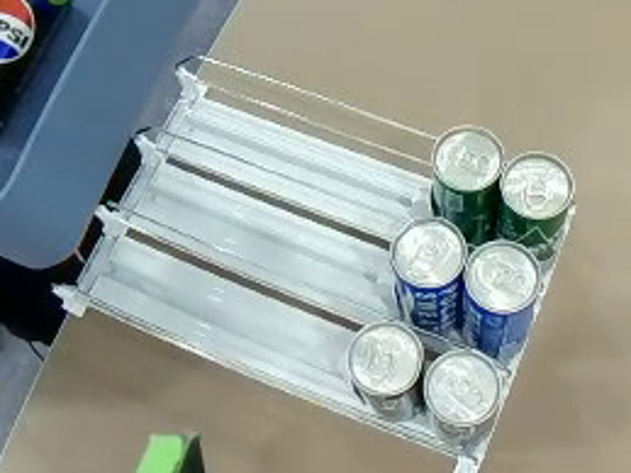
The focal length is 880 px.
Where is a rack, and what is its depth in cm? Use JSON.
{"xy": [239, 252], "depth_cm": 73.6}
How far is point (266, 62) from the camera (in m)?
0.82
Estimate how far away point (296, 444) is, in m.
0.67
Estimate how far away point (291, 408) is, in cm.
68.5
